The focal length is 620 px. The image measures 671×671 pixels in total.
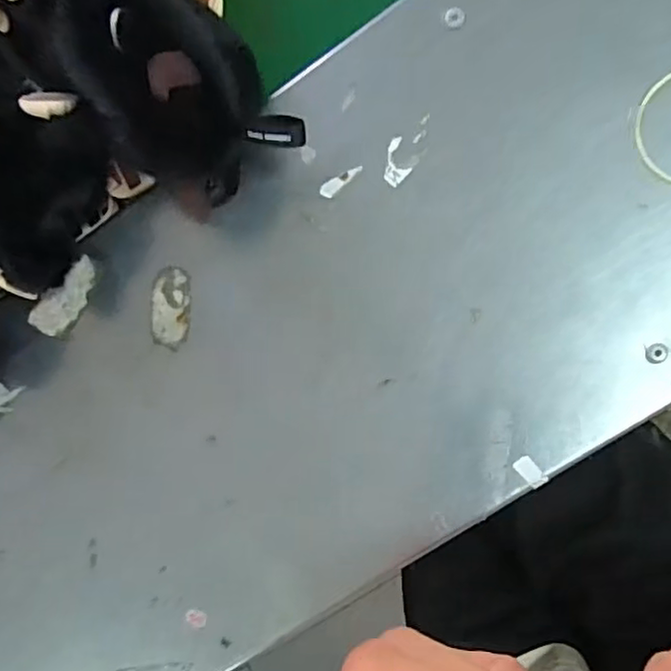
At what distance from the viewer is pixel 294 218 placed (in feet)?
1.085

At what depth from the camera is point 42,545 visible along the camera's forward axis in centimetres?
34.0

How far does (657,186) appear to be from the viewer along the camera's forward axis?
0.980ft

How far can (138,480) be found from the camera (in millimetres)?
329

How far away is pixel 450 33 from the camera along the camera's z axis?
1.083 feet

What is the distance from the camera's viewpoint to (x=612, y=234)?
30.0cm

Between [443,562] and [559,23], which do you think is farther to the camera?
[443,562]

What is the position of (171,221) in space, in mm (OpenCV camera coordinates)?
(-87, -58, 345)

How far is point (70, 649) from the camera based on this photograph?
1.058ft

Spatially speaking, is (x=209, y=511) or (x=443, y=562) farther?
(x=443, y=562)

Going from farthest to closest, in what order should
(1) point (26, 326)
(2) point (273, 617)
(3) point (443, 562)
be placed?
(3) point (443, 562) > (1) point (26, 326) > (2) point (273, 617)

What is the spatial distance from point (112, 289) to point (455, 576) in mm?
281

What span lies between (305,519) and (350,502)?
26 mm

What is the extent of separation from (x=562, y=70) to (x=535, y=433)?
17.4cm

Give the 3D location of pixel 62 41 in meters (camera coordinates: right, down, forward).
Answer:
(-0.110, -0.116, 0.277)

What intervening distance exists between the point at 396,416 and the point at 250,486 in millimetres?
86

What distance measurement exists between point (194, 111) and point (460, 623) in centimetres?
33.9

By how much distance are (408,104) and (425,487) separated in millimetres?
192

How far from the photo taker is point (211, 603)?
1.034ft

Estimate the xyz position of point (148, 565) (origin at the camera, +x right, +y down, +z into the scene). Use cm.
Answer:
(-10.1, 12.4, 32.2)

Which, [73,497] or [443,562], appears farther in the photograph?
[443,562]

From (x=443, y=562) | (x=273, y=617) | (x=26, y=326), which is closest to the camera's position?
(x=273, y=617)

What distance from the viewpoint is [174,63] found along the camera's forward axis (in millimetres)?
284
